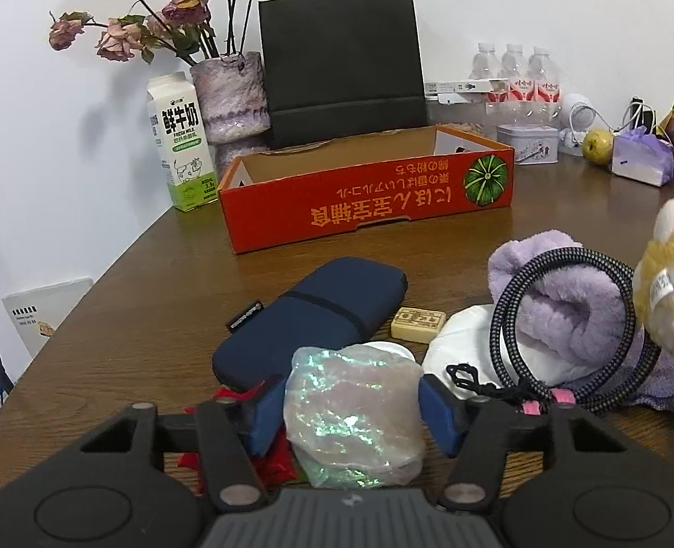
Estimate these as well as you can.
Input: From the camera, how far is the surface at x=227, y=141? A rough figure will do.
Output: 0.59 metres
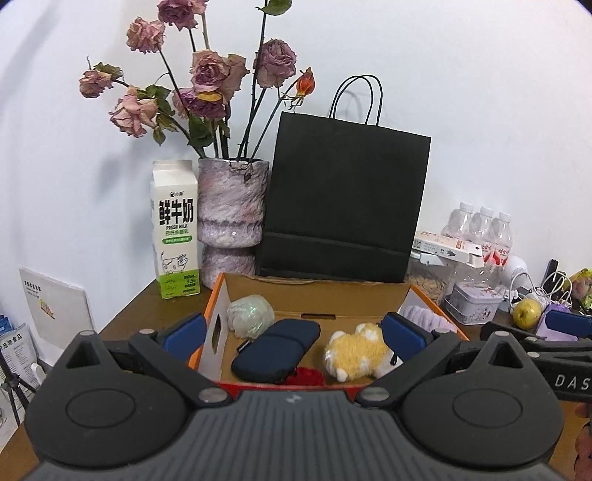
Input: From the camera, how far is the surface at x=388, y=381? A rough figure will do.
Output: 0.07 metres
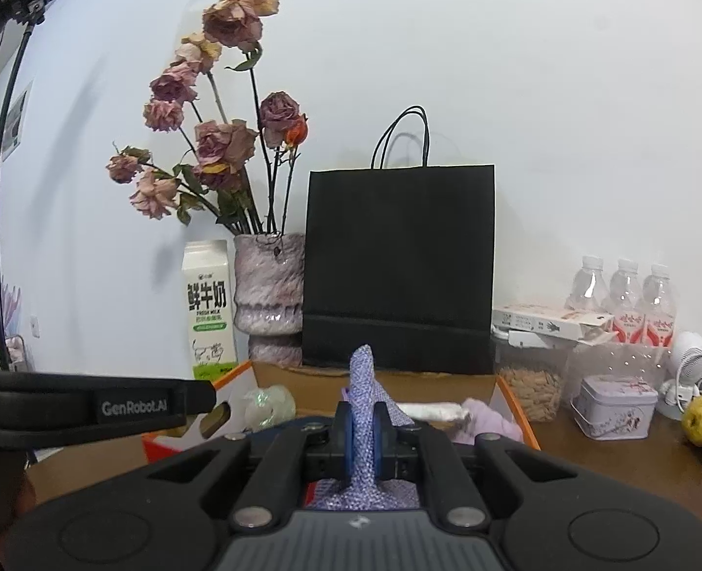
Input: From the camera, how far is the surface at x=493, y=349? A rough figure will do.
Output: 0.42 metres
